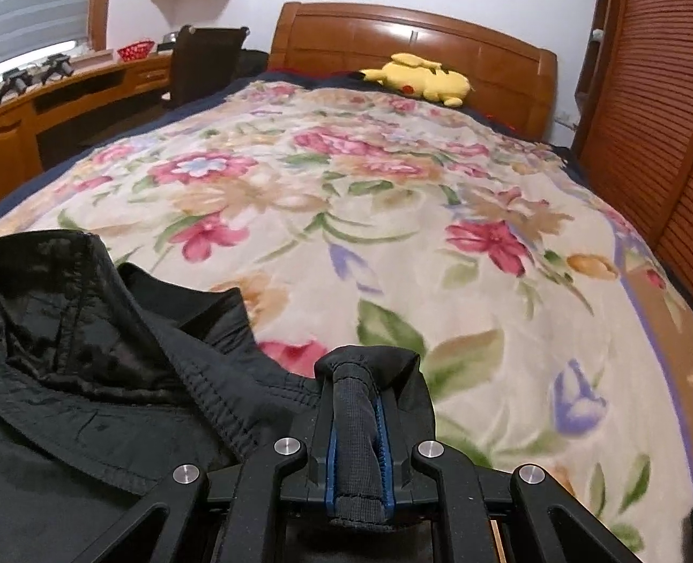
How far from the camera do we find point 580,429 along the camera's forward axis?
217mm

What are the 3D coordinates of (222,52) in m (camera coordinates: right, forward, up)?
(-0.537, 1.092, 0.993)

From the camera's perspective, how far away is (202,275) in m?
0.328

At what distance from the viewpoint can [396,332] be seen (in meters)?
0.294

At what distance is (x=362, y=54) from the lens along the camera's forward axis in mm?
1370

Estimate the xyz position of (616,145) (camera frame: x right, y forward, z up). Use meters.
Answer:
(0.954, 0.807, 0.503)

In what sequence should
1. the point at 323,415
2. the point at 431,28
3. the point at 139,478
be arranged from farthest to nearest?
the point at 431,28
the point at 139,478
the point at 323,415

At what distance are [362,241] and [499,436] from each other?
10.84 inches

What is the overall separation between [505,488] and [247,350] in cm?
20.8

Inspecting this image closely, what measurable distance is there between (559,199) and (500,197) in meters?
0.148

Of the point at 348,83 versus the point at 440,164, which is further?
the point at 348,83

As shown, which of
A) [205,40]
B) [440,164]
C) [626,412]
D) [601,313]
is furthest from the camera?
[205,40]

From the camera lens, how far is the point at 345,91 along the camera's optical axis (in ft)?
4.054

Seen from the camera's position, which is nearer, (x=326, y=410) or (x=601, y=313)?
(x=326, y=410)

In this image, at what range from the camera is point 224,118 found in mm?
889

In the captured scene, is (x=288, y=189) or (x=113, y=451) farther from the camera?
(x=288, y=189)

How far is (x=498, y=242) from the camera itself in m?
0.442

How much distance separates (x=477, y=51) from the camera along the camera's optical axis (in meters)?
1.236

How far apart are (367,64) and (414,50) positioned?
24.7 centimetres

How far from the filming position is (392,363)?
0.385 feet

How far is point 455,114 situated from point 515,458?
132.0 cm

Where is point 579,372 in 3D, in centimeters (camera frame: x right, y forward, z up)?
(24.2, 27.0, -9.1)

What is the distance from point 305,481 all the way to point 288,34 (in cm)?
194.3
